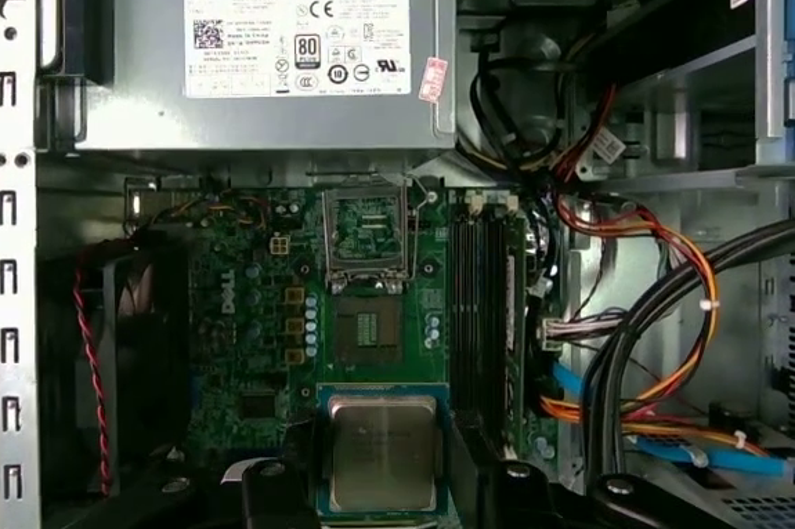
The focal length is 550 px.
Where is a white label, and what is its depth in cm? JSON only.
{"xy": [284, 43], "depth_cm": 18.8}
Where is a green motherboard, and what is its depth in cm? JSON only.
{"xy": [242, 334], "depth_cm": 33.1}
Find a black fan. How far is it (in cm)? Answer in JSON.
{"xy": [118, 348], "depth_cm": 19.1}
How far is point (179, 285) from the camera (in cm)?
27.2
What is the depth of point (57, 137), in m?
0.185
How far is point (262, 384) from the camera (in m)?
0.331
